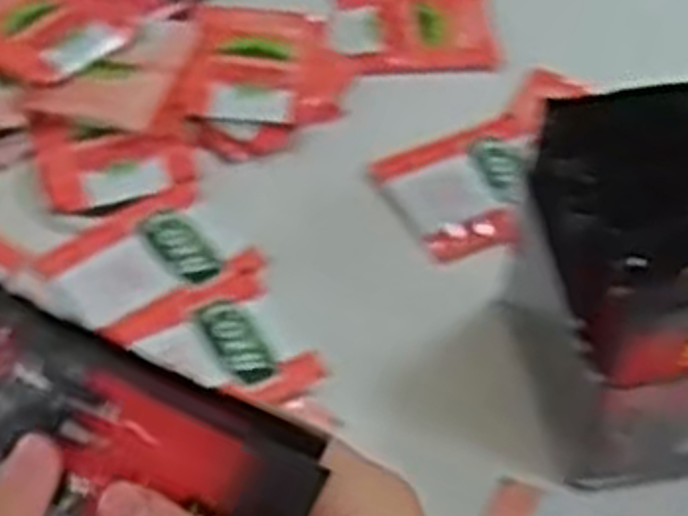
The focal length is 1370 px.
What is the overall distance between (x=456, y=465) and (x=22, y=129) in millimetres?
249

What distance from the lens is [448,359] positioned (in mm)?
536

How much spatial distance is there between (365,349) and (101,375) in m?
0.195

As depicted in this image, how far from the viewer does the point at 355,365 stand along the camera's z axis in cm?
52.8

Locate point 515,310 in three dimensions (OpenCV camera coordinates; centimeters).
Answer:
(7.0, 2.1, 55.5)

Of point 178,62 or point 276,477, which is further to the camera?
point 178,62

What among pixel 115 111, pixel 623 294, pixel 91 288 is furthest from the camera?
pixel 115 111

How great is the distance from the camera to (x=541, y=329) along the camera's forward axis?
0.550 meters

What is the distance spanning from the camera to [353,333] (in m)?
0.539

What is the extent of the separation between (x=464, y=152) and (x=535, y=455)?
0.526ft

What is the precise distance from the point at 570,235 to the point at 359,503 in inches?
5.80

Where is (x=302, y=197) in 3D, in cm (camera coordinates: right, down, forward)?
(-1.8, -2.6, 59.3)

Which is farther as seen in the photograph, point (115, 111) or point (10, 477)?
point (115, 111)

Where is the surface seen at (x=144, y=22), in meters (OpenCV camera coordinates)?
(-0.093, -0.109, 0.647)

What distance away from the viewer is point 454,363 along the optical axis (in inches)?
21.07

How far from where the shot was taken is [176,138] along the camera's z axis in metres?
0.609

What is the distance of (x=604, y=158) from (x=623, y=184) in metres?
0.013

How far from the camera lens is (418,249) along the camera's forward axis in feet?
1.886

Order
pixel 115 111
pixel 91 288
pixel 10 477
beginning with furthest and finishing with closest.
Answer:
pixel 115 111, pixel 91 288, pixel 10 477

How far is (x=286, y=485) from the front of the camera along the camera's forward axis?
1.170 ft

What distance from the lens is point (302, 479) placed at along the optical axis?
0.356 meters

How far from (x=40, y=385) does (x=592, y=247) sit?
0.631 ft

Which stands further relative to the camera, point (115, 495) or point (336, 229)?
point (336, 229)
